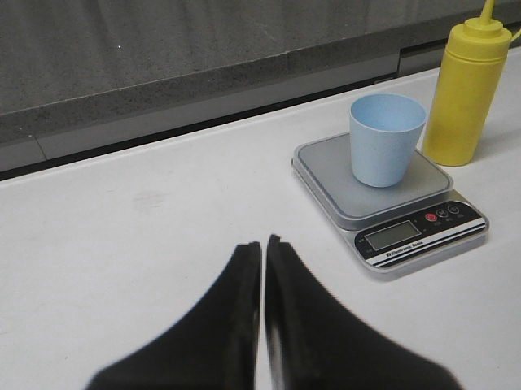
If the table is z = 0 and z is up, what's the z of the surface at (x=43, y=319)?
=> 0.0 cm
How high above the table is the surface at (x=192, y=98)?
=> 5.8 cm
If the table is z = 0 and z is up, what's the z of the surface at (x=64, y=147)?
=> 2.4 cm
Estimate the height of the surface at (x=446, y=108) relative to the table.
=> 8.3 cm
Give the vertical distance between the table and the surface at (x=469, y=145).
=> 4.0 cm
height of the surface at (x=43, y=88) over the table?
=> 9.6 cm
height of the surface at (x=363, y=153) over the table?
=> 8.3 cm
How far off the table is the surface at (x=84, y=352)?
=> 0.0 cm
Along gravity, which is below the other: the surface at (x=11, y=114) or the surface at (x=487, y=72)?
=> the surface at (x=11, y=114)
